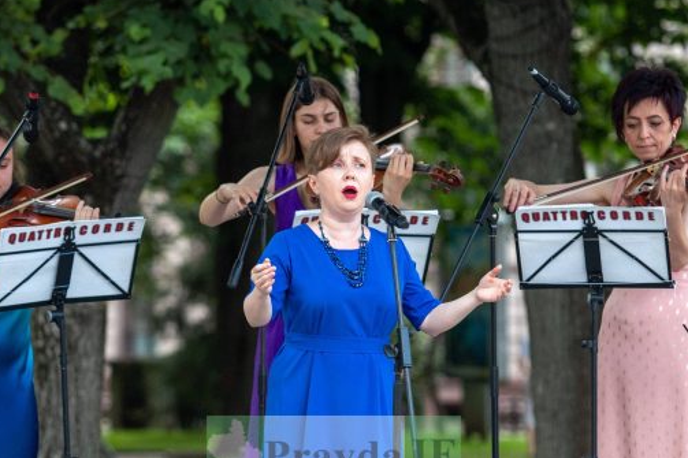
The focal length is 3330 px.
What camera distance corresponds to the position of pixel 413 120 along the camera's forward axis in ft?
47.3

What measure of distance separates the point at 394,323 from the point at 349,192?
1.66 feet

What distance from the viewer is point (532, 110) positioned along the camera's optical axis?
12994mm

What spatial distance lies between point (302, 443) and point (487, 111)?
27416 millimetres

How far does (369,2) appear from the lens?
28.1m

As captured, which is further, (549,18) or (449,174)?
(549,18)

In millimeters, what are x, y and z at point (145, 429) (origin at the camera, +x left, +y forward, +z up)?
(3226, 54117, -3271)

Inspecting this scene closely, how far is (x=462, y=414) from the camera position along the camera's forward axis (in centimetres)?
4851

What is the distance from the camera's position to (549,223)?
498 inches

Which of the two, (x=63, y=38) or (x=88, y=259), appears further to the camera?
(x=63, y=38)

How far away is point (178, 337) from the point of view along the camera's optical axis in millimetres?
53149

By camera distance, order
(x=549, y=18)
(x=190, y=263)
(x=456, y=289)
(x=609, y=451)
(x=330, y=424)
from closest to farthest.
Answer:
(x=330, y=424) → (x=609, y=451) → (x=549, y=18) → (x=456, y=289) → (x=190, y=263)

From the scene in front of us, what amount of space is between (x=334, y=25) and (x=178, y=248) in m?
35.4

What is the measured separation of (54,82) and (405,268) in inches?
306

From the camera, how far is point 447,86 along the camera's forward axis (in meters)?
37.7

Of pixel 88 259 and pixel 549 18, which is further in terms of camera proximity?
pixel 549 18

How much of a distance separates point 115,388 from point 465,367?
11812 millimetres

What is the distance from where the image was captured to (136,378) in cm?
5490

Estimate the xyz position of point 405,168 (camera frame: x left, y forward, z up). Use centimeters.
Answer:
(-24, 1321, 24)

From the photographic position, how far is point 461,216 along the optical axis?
37.3m

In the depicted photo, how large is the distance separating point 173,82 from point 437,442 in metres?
8.38

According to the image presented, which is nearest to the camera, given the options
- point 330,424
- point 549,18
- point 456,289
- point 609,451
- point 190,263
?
point 330,424

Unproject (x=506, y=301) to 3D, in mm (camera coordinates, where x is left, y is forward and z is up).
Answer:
(-3103, 63448, -1382)
